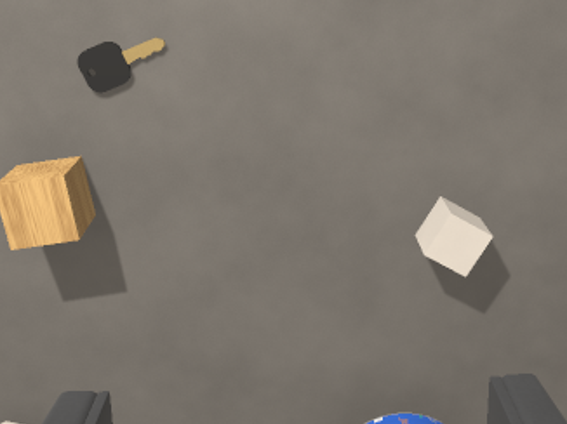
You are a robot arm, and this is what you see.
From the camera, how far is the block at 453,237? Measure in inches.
15 inches
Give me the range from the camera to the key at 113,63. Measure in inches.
15 inches
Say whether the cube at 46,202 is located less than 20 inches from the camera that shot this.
yep
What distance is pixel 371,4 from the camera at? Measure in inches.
14 inches
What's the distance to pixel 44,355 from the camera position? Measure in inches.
17 inches
